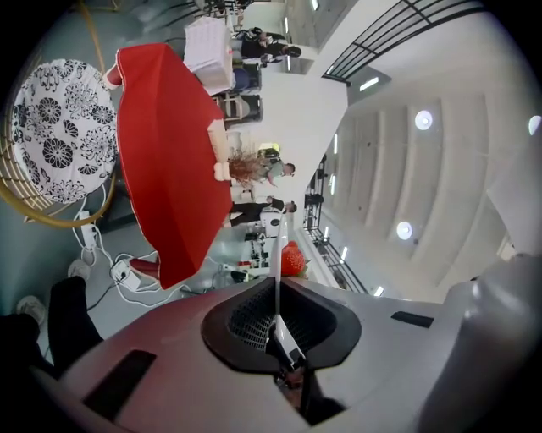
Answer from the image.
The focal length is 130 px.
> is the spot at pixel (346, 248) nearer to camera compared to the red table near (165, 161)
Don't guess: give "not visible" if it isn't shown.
Nope
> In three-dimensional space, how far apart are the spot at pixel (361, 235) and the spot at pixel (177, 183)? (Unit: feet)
21.8 ft
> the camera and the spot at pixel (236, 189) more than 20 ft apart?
Nope
